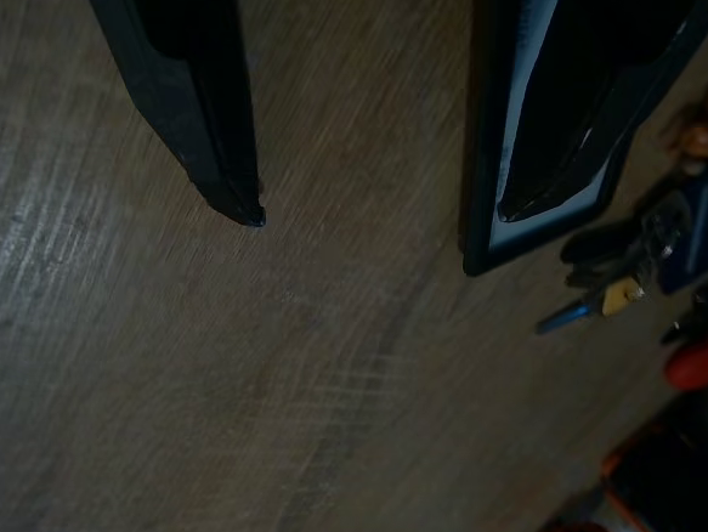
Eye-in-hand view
Question: Which would the camera see as farther away: point column 674, row 272 or point column 175, row 327?
Answer: Point column 674, row 272

Question: how far away is point column 366, row 114 from the camera in this shot
No need to be exact.
Answer: 12 cm

Question: Find the distance between point column 378, row 216 and the camera. No need to be exact.
Answer: 14 cm

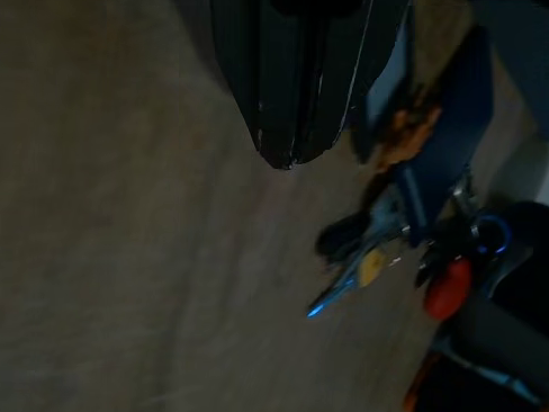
Question: Which would the camera see as farther away: point column 221, row 262 or point column 129, row 310?
Answer: Point column 221, row 262

Question: how far away is point column 429, row 223 from the camera in this shot
No need to be exact.
Answer: 25 cm

Question: Find the distance between point column 249, row 34 and the camera. No need to be exact.
Answer: 7 cm

